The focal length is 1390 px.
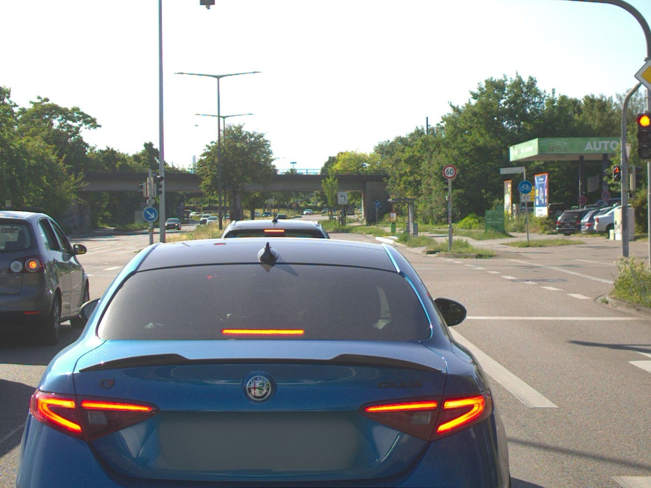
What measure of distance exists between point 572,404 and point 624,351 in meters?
4.90

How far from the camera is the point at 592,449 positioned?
9.32 metres

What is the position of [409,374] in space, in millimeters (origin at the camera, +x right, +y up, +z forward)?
(287, -442, 4750)

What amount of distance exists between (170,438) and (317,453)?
1.60ft

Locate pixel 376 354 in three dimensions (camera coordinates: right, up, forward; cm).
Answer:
(18, -39, 491)

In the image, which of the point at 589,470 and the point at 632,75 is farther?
the point at 632,75

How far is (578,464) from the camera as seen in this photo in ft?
28.5

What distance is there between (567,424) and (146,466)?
20.9 feet

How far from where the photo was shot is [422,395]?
465cm

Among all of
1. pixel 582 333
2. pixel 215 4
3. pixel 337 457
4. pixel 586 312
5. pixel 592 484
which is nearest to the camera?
pixel 337 457

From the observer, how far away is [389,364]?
4838 millimetres

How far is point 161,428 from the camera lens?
4.67 meters

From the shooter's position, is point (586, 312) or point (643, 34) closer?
point (586, 312)

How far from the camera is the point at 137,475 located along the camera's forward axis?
459 centimetres

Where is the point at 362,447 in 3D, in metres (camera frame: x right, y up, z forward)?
(0.12, -0.67, 4.62)

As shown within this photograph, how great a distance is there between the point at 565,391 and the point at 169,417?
8292 millimetres

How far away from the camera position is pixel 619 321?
68.0 feet

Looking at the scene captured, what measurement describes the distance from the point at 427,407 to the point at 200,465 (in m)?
0.77

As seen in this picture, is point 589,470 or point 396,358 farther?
point 589,470

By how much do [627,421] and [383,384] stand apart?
6.47m

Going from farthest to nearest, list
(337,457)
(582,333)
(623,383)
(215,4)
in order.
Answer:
1. (215,4)
2. (582,333)
3. (623,383)
4. (337,457)

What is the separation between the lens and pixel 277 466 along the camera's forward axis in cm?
461

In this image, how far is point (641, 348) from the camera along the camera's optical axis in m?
16.8
